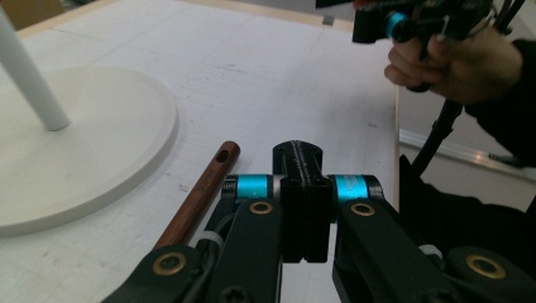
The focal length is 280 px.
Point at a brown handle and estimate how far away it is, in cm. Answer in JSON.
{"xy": [181, 227], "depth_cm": 18.4}
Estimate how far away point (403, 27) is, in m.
0.185
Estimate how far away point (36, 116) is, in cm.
25.4
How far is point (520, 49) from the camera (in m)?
0.258
